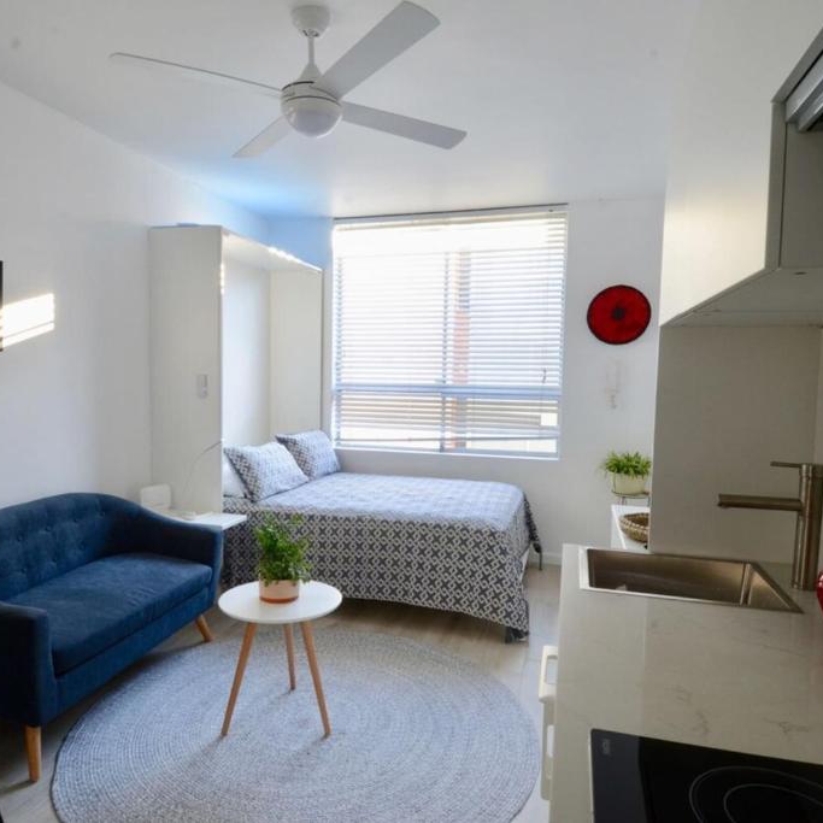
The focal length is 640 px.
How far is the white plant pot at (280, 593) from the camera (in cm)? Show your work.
Edges: (259, 591), (300, 591)
Actual size ≈ 16.3 cm
Apparent size = 300 - 259 = 41 px
Distance = focal length · actual size / apparent size = 640 · 16.3 / 41 = 254.4 cm
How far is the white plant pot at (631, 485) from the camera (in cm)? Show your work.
Edges: (610, 484), (649, 485)
Actual size ≈ 25.8 cm
Apparent size = √((649 - 610)² + (485 - 484)²) = 39 px
Distance = focal length · actual size / apparent size = 640 · 25.8 / 39 = 423.4 cm
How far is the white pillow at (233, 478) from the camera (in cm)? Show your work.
Edges: (223, 454), (224, 496)
Actual size ≈ 26.6 cm
Apparent size = √((224 - 223)² + (496 - 454)²) = 42 px
Distance = focal length · actual size / apparent size = 640 · 26.6 / 42 = 405.3 cm
